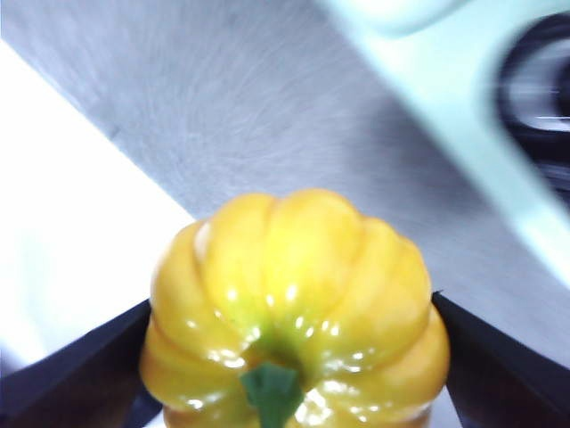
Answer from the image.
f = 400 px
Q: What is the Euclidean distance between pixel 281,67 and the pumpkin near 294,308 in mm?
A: 173 millimeters
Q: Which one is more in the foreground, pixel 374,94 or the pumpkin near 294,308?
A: the pumpkin near 294,308
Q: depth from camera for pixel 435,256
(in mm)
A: 254 millimeters
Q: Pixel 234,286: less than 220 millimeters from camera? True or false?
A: true
